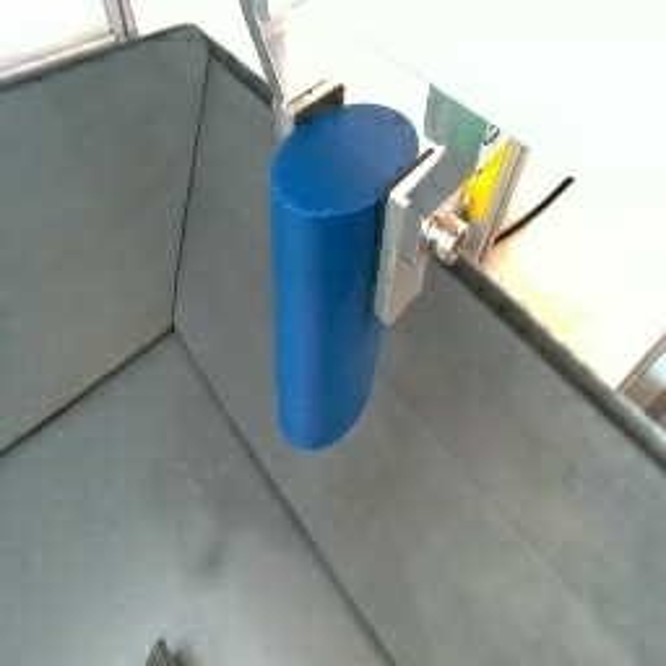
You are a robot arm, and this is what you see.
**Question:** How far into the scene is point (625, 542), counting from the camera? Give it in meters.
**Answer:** 0.244 meters

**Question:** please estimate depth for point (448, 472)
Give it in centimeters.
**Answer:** 29.4 centimeters

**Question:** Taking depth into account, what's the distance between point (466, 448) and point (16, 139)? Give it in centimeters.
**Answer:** 42.7 centimeters

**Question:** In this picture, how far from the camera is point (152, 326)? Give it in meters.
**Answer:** 0.431 meters

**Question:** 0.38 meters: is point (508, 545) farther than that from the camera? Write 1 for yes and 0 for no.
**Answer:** 0

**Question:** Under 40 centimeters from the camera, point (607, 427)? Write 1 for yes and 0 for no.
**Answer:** 1

